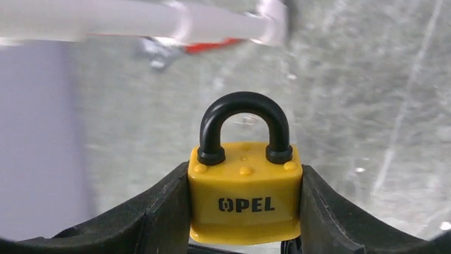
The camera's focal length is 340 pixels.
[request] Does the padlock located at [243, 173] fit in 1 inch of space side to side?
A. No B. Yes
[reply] A
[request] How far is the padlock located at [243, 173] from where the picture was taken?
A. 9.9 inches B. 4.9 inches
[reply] B
